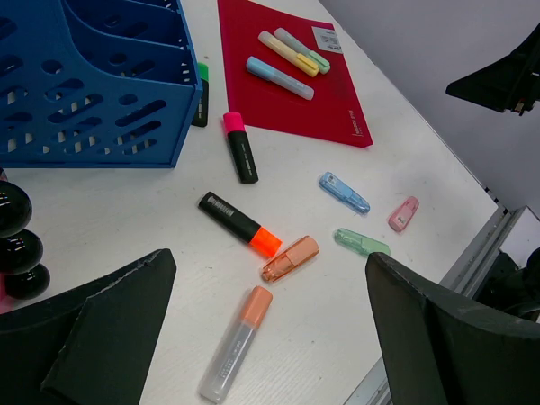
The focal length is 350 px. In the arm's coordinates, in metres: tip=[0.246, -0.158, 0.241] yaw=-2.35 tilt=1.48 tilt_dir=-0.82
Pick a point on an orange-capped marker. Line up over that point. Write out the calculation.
Orange-capped marker: pixel (217, 384)
Going straight down, the gripper lands at: (170, 361)
Gap right in the picture ≈ 0.044 m
Gap up in the picture ≈ -0.017 m
Picture right, in the arm's axes = (cos(yaw), sin(yaw)) = (cos(-2.35), sin(-2.35)) = (-0.703, -0.711)
Picture up, in the arm's axes = (-sin(yaw), cos(yaw)) = (0.711, -0.703)
Move = gap right × picture right + gap up × picture up = 0.044 × (-0.703, -0.711) + (-0.017) × (0.711, -0.703) = (-0.043, -0.019) m
New position = tip + move = (0.246, -0.158) + (-0.043, -0.019) = (0.203, -0.177) m
Length of the move = √((-0.043)² + (-0.019)²) = 0.047 m
Lined up before moving (within 0.02 m)? 0.047 ≥ 0.02, so no
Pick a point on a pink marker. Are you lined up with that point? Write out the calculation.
Pink marker: pixel (400, 218)
Going straight down, the gripper lands at: (170, 361)
Gap right in the picture ≈ 0.301 m
Gap up in the picture ≈ 0.231 m
Picture right, in the arm's axes = (cos(yaw), sin(yaw)) = (cos(-2.35), sin(-2.35)) = (-0.703, -0.711)
Picture up, in the arm's axes = (-sin(yaw), cos(yaw)) = (0.711, -0.703)
Move = gap right × picture right + gap up × picture up = 0.301 × (-0.703, -0.711) + 0.231 × (0.711, -0.703) = (-0.047, -0.376) m
New position = tip + move = (0.246, -0.158) + (-0.047, -0.376) = (0.199, -0.534) m
Length of the move = √((-0.047)² + (-0.376)²) = 0.379 m
Lined up (within 0.02 m)? 0.379 ≥ 0.02, so no
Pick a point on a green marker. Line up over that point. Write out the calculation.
Green marker: pixel (353, 240)
Going straight down, the gripper lands at: (170, 361)
Gap right in the picture ≈ 0.210 m
Gap up in the picture ≈ 0.172 m
Picture right, in the arm's axes = (cos(yaw), sin(yaw)) = (cos(-2.35), sin(-2.35)) = (-0.703, -0.711)
Picture up, in the arm's axes = (-sin(yaw), cos(yaw)) = (0.711, -0.703)
Move = gap right × picture right + gap up × picture up = 0.210 × (-0.703, -0.711) + 0.172 × (0.711, -0.703) = (-0.025, -0.270) m
New position = tip + move = (0.246, -0.158) + (-0.025, -0.270) = (0.221, -0.428) m
Length of the move = √((-0.025)² + (-0.270)²) = 0.271 m
Lined up before moving (within 0.02 m)? 0.271 ≥ 0.02, so no
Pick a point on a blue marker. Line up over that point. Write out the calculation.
Blue marker: pixel (330, 184)
Going straight down, the gripper lands at: (170, 361)
Gap right in the picture ≈ 0.177 m
Gap up in the picture ≈ 0.253 m
Picture right, in the arm's axes = (cos(yaw), sin(yaw)) = (cos(-2.35), sin(-2.35)) = (-0.703, -0.711)
Picture up, in the arm's axes = (-sin(yaw), cos(yaw)) = (0.711, -0.703)
Move = gap right × picture right + gap up × picture up = 0.177 × (-0.703, -0.711) + 0.253 × (0.711, -0.703) = (0.055, -0.304) m
New position = tip + move = (0.246, -0.158) + (0.055, -0.304) = (0.301, -0.462) m
Length of the move = √(0.055² + (-0.304)²) = 0.309 m
Lined up before moving (within 0.02 m)? 0.309 ≥ 0.02, so no
